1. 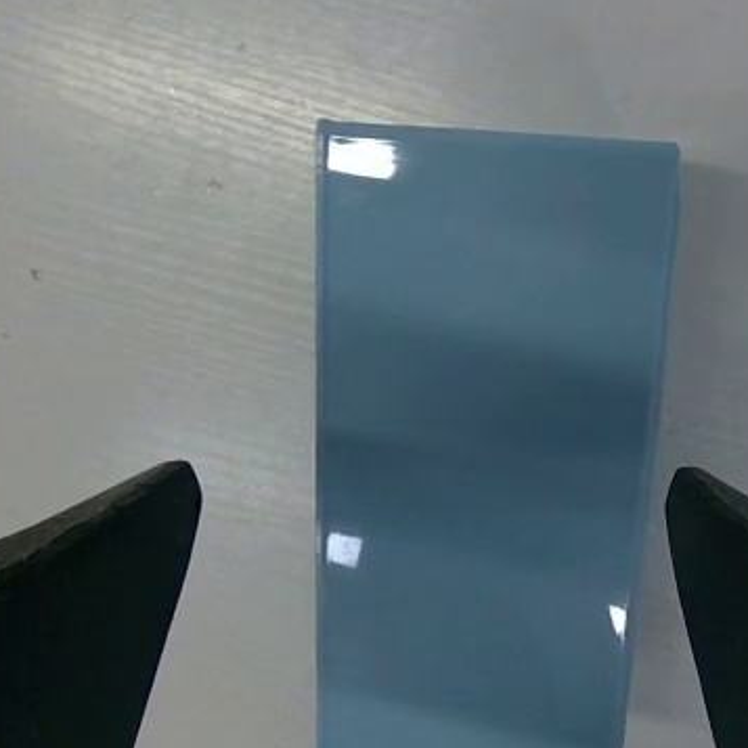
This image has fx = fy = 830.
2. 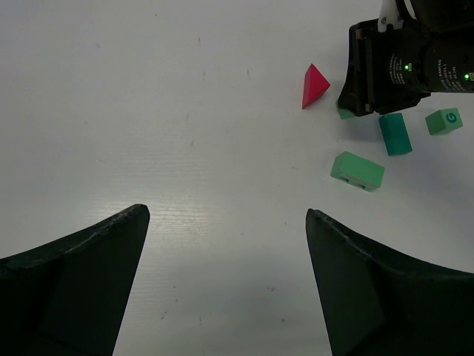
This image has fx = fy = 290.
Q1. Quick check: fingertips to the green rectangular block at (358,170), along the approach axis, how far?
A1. 16.9 cm in the pointing direction.

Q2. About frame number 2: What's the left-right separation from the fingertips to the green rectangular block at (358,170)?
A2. Maybe 16.2 cm to the right.

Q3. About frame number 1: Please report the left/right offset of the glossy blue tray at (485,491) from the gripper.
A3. 1.1 cm to the right.

